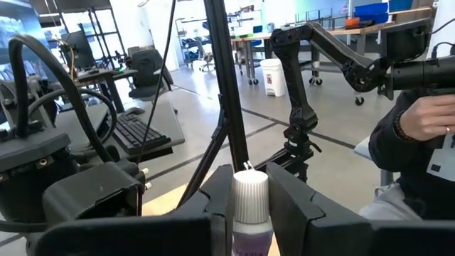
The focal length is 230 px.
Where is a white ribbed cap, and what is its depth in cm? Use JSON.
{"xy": [252, 213], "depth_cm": 9.1}
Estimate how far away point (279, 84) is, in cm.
356.1
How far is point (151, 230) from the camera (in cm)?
3.6
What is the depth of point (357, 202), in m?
1.526
